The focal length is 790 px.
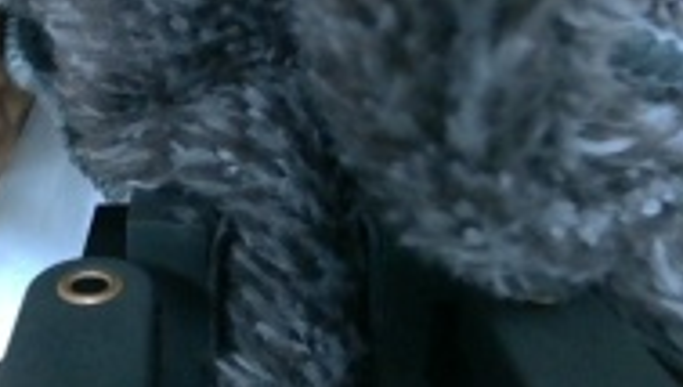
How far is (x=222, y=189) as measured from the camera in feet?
0.258

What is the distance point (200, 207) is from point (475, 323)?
2.7 centimetres

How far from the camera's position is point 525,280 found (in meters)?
0.075

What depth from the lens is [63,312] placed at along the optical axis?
0.217ft

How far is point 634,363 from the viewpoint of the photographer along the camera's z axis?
0.068 meters

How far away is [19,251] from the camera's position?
0.391ft

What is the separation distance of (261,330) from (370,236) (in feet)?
0.046

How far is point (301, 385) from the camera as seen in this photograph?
0.258 feet

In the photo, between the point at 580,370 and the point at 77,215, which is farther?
the point at 77,215

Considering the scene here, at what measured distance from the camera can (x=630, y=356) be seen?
69 mm

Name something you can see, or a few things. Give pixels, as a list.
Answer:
- fuzzy grey garment (374, 41)

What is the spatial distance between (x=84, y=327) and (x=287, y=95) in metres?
0.031

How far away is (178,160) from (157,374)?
24 mm

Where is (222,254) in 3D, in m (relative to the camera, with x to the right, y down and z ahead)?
(-0.012, 0.006, 0.079)

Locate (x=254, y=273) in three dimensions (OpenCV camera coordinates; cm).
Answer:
(-0.9, 0.8, 7.9)

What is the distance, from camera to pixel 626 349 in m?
0.070
